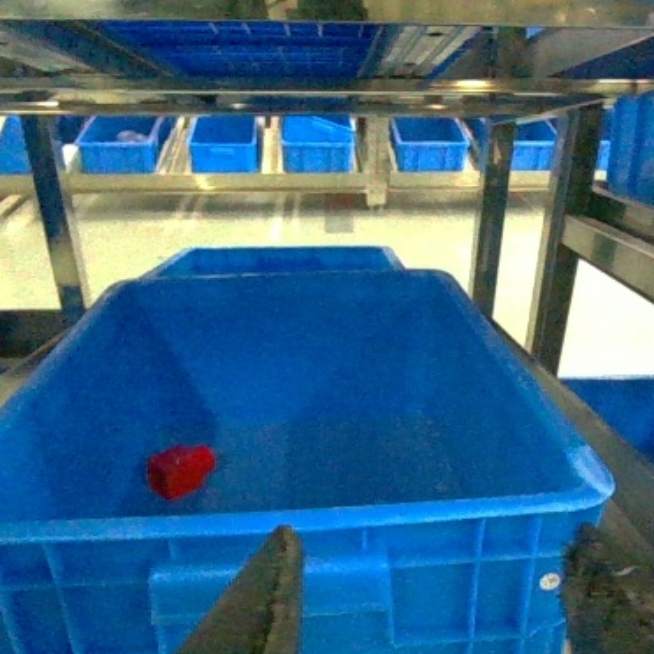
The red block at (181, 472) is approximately 5.7 cm in width.
